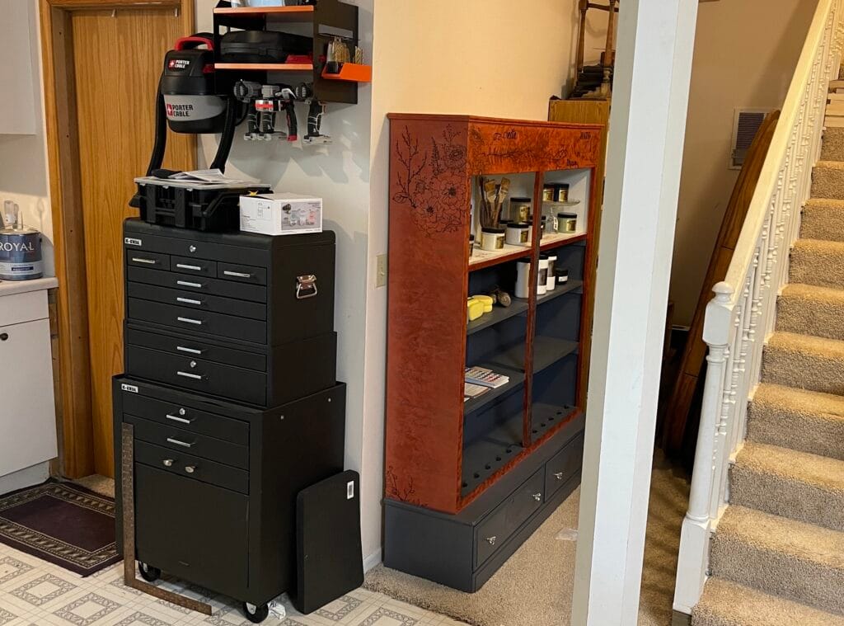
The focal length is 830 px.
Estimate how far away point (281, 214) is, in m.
2.600
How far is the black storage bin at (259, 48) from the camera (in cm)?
260.7
